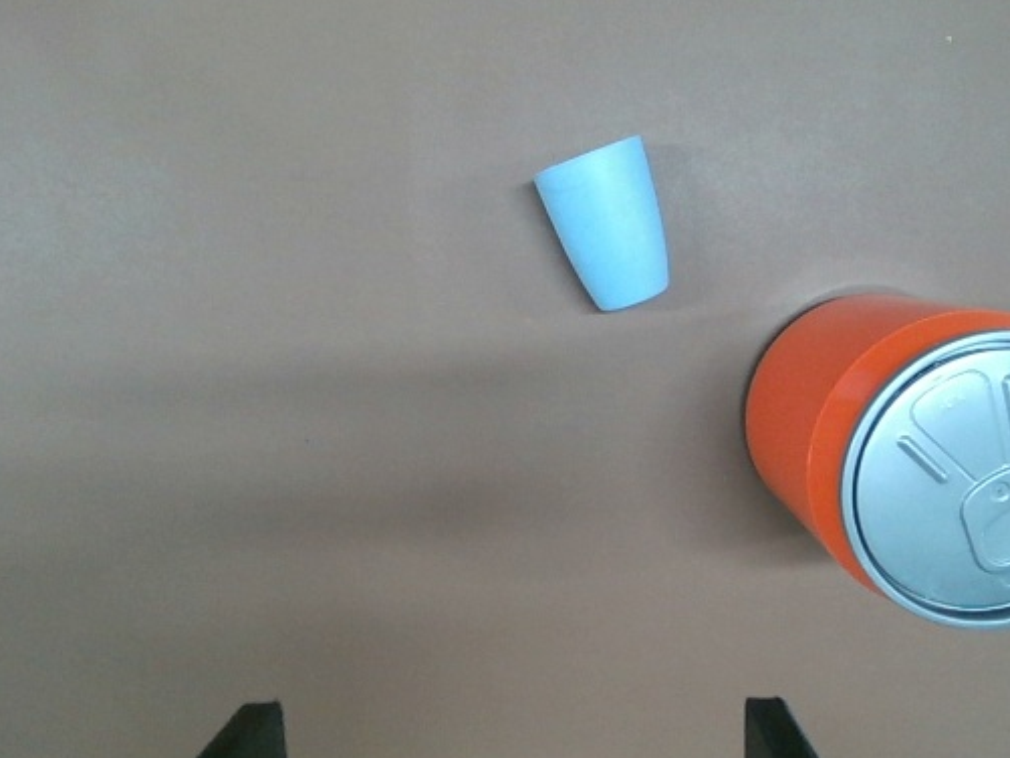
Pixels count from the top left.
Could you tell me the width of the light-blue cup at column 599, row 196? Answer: Around 6.8 centimetres
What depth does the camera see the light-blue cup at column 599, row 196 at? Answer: Around 50.9 centimetres
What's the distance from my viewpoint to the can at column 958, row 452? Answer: Around 39.9 centimetres
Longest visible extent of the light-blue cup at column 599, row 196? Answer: Around 10.6 centimetres
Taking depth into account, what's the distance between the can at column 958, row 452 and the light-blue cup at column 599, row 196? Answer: Around 26.7 centimetres
